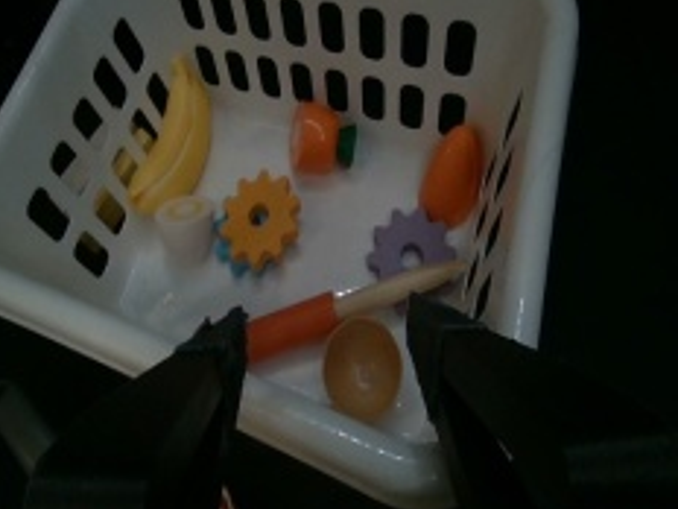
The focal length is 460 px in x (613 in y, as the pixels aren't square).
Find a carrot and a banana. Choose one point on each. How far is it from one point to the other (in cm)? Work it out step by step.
Carrot: pixel (314, 141), depth ≈ 29.5 cm
Banana: pixel (173, 138), depth ≈ 31.3 cm
Offset across the image ≈ 9.5 cm
Depth offset = 31.3 − 29.5 = 1.8 cm
Total distance = √(offset across the image² + depth offset²) = √(9.5² + 1.8²) = 9.7 cm
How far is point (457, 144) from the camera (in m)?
0.27
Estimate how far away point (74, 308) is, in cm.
18.7
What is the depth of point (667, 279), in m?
0.26
